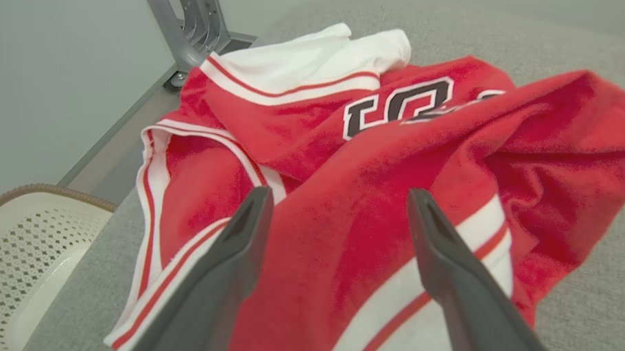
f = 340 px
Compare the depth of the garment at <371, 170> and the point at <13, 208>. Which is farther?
The point at <13, 208>.

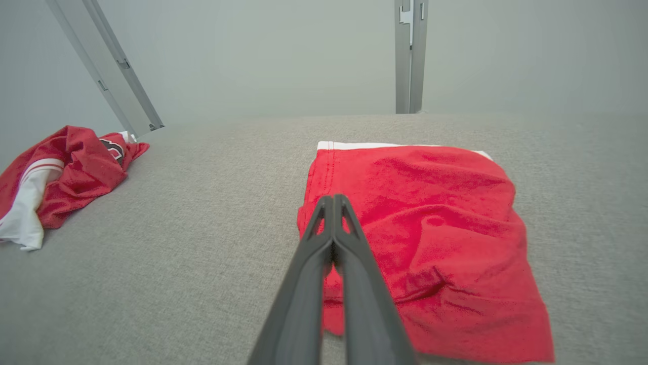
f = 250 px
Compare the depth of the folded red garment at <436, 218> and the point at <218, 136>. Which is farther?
The point at <218, 136>.

